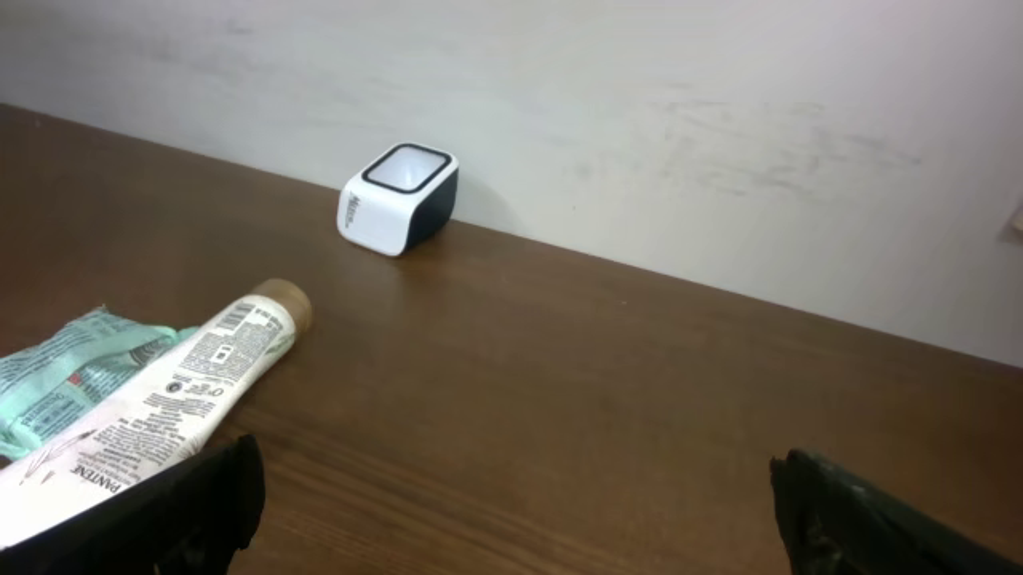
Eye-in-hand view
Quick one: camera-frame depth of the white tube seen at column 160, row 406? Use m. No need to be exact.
0.28 m.
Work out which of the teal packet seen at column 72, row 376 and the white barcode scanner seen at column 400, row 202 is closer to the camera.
The teal packet.
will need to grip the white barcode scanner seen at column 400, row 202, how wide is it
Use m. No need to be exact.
0.12 m.
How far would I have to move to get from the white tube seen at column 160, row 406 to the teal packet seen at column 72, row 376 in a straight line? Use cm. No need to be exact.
5 cm.
